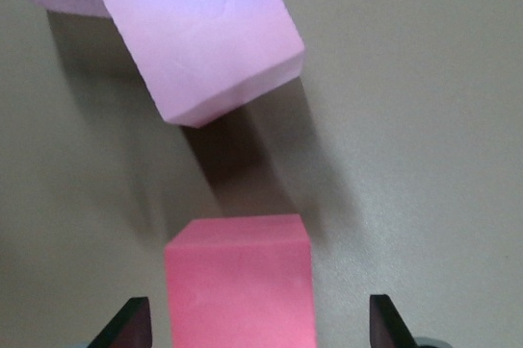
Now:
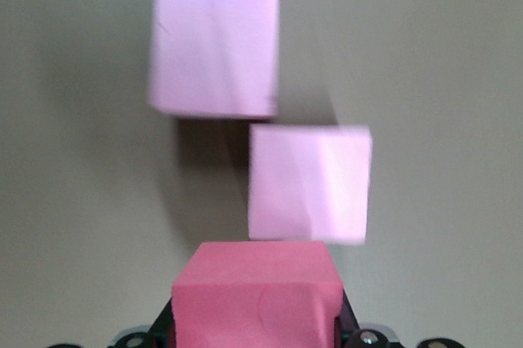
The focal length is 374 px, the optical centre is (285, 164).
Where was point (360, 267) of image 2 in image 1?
[324, 134]
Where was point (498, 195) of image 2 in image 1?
[491, 9]
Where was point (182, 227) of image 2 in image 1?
[92, 120]
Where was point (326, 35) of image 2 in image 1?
out of view
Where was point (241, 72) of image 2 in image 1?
out of view
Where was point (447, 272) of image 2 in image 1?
[441, 122]
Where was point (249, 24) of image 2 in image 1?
out of view
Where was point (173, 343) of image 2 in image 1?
on the gripper
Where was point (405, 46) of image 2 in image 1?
out of view
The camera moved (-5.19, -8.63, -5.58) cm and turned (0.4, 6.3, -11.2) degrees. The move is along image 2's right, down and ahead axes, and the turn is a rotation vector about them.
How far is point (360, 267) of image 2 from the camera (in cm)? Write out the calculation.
In image 1: (324, 134)
Lens distortion: small
With the camera's turn undone = (324, 134) rotated by (-0.4, -6.3, 11.2) degrees = (288, 141)
Parallax in y = 141 - 267 = -126 px
Pixels from centre = 141 - 164 = -23 px
Depth = (focal length * move down - pixels from centre * move ahead) / parallax = (374 * (-8.63) - (-23) * (-5.58)) / (-126) = (-3227.62 - 128.34) / (-126) = -3355.96 / (-126) = 26.6 cm
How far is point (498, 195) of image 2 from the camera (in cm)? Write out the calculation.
In image 1: (491, 9)
Lens distortion: small
With the camera's turn undone = (491, 9) rotated by (-0.4, -6.3, 11.2) degrees = (464, 57)
Parallax in y = 57 - 195 = -138 px
Pixels from centre = 57 - 164 = -107 px
Depth = (focal length * move down - pixels from centre * move ahead) / parallax = (374 * (-8.63) - (-107) * (-5.58)) / (-138) = (-3227.62 - 597.06) / (-138) = -3824.68 / (-138) = 27.7 cm
